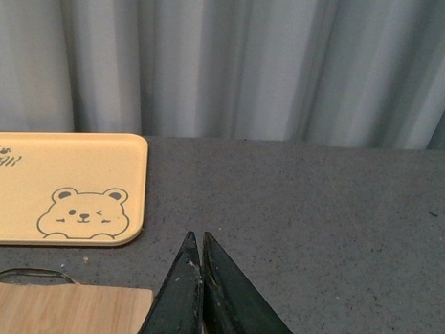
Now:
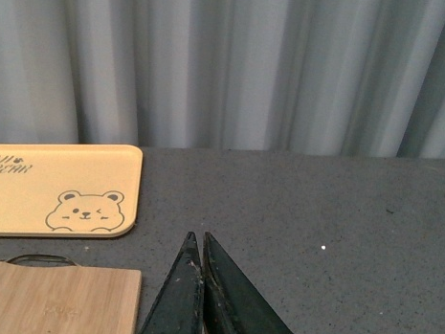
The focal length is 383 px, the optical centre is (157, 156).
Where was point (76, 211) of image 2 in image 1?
[72, 212]
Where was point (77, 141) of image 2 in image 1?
[72, 128]
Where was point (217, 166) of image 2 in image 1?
[232, 158]
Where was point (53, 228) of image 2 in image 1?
[45, 234]
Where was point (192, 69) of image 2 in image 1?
[206, 47]
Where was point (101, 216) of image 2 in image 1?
[103, 219]
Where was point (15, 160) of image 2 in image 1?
[2, 150]
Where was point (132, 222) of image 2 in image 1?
[139, 227]
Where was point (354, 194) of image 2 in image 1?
[390, 193]
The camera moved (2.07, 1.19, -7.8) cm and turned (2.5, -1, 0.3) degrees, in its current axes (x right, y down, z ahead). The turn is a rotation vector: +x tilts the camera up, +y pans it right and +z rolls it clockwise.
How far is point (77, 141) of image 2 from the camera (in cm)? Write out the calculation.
Same point in image 1: (72, 128)
Lens distortion: small
Without the rotation = (72, 128) rotated by (-2.5, 1, -0.3) degrees = (79, 145)
Disparity in y = 145 - 141 = 4 px, too small to triangulate
Estimated depth ≈ 72.3 cm
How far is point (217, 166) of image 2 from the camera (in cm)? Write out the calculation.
Same point in image 1: (232, 158)
Lens distortion: small
Without the rotation = (232, 158) rotated by (-2.5, 1, -0.3) degrees = (239, 174)
Disparity in x = 239 - 217 = 22 px
Pixels from centre = 239 - 157 = 82 px
Depth = (focal length × move right - pixels from centre × move ahead) / disparity = (383 × 2.07 - 82 × (-7.8)) / 22 = (792.81 - (-639.6)) / 22 = 1432.41 / 22 = 65.1 cm
